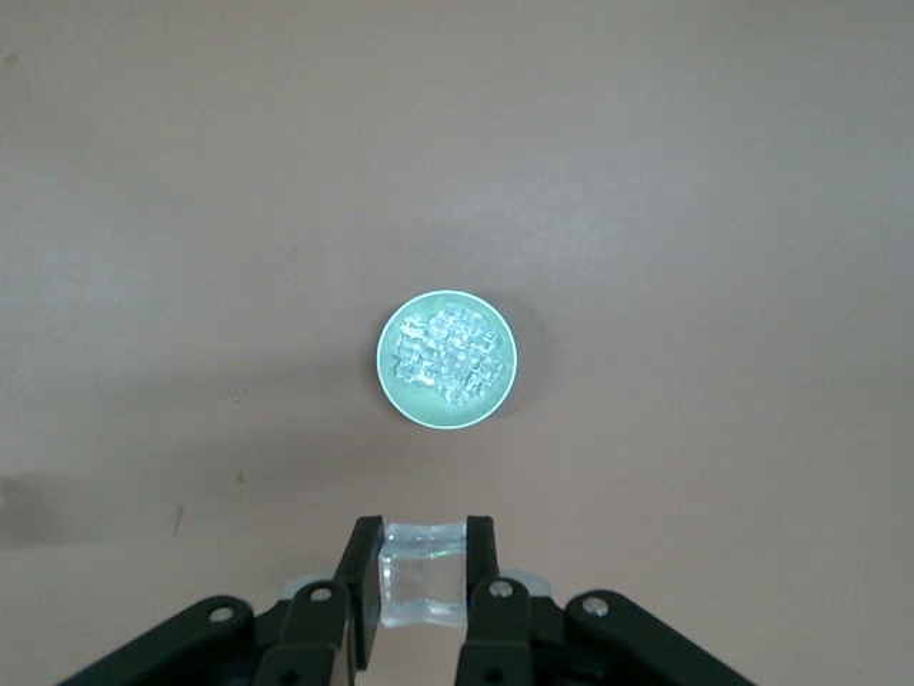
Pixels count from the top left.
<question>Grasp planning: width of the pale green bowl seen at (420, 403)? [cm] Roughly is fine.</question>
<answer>13 centimetres</answer>
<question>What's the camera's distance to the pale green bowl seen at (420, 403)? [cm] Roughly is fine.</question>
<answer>56 centimetres</answer>
